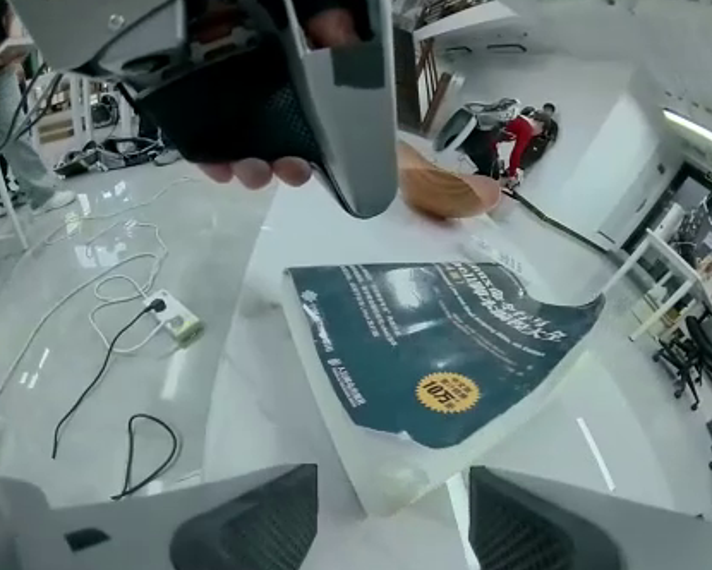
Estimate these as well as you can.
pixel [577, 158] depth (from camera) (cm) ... 289
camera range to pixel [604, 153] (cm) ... 271
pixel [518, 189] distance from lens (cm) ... 392
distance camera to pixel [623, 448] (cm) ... 16
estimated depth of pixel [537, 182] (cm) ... 355
